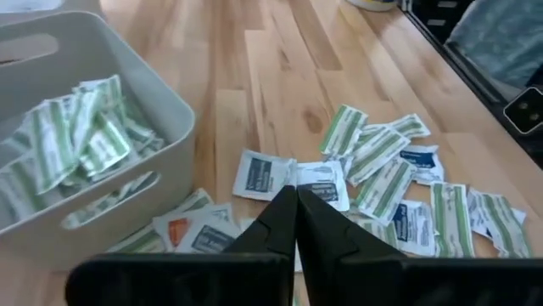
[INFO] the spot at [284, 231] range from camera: 6.9 cm
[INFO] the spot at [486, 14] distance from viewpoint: 185.5 cm
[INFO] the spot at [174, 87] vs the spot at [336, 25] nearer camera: the spot at [174, 87]
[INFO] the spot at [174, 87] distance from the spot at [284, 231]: 29.7 cm
